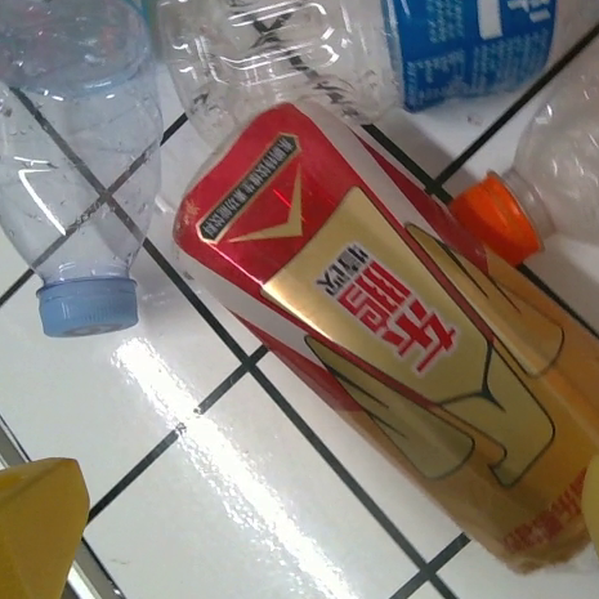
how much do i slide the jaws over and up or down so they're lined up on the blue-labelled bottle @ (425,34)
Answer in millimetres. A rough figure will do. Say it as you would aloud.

right twenty-seven millimetres; up seventy-five millimetres

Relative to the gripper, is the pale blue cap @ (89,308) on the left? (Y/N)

Y

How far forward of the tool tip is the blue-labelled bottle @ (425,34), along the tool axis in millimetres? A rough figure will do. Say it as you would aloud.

ninety-six millimetres

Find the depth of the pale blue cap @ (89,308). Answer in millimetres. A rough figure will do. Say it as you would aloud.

one hundred sixty-nine millimetres

